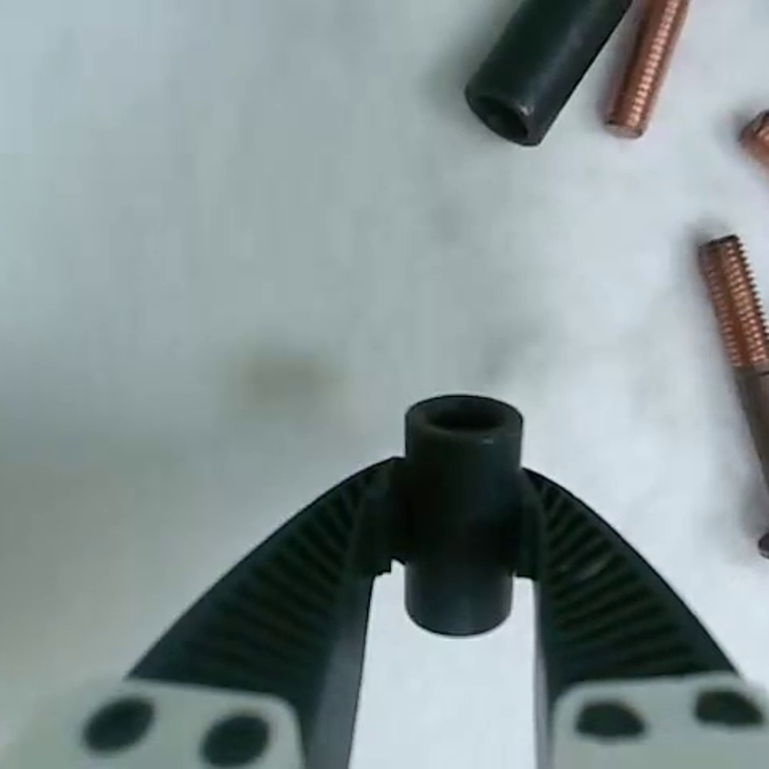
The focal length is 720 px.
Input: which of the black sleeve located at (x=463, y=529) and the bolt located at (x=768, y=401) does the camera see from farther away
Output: the bolt
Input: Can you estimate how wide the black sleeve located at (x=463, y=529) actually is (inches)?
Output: 0.9 inches
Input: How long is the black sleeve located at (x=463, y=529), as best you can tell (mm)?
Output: 42 millimetres
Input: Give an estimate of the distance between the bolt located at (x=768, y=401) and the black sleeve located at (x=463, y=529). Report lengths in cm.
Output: 7.5 centimetres
